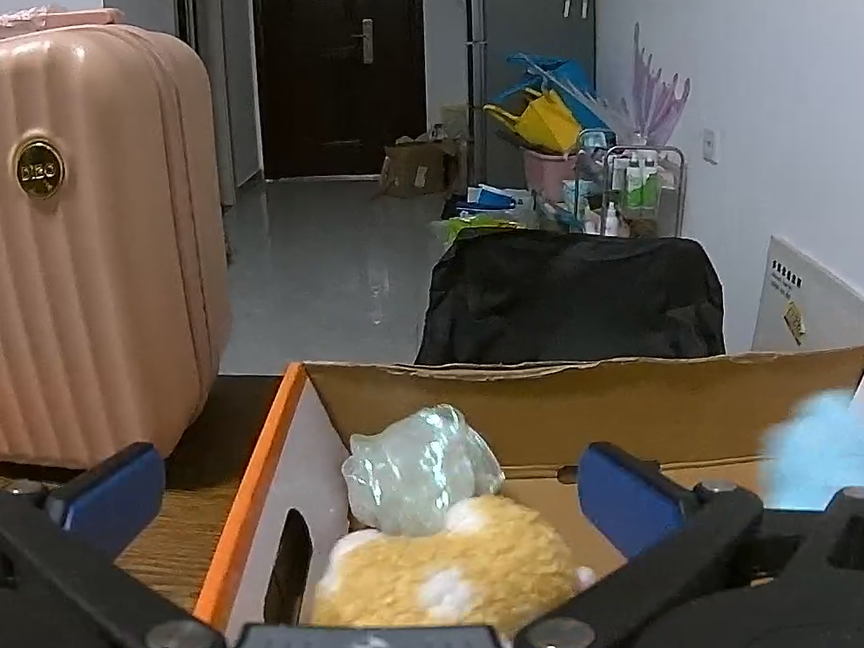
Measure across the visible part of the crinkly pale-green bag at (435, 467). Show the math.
True span ≈ 6.5 cm
Opposite edges: (347, 502), (488, 447)
Span in the image = √((488 − 347)² + (502 − 447)²) = 151 px
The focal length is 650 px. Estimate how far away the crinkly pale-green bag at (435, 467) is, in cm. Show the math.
Depth = focal length × true span ÷ span in the image = 650 × 6.5 ÷ 151 = 28.0 cm
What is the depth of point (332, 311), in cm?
250.8
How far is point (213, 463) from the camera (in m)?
0.35
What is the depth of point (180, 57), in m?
0.34
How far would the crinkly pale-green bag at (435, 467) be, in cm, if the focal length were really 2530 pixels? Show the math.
Depth = focal length × true span ÷ span in the image = 2530 × 6.5 ÷ 151 = 108.9 cm
